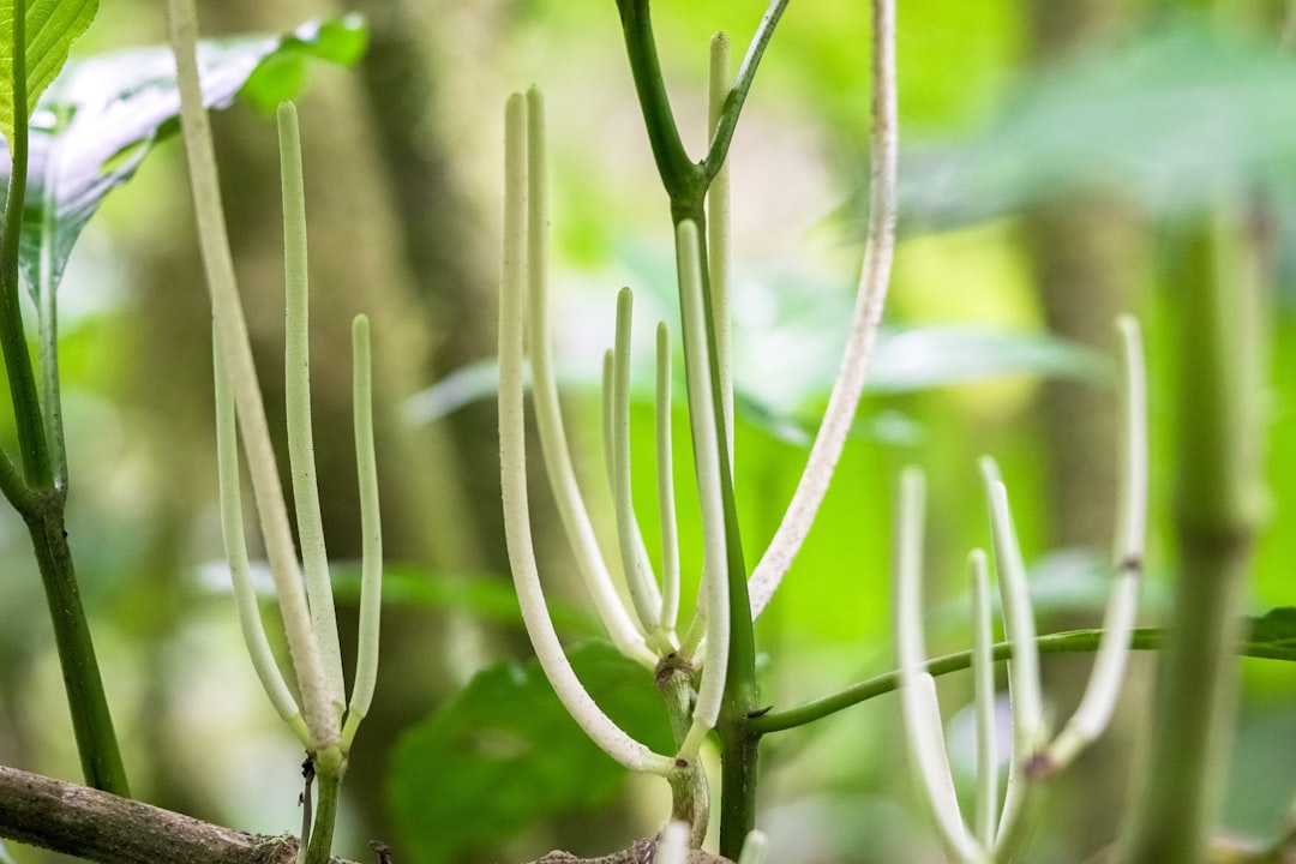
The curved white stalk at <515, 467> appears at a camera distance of 27.2 centimetres.
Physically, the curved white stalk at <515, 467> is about 9.7 centimetres in length.
